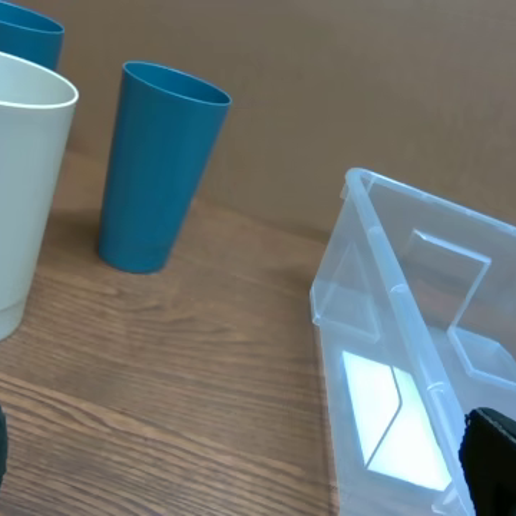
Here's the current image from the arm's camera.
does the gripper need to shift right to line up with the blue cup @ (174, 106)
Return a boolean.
False
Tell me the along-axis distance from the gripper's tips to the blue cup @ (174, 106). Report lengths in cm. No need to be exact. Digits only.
28
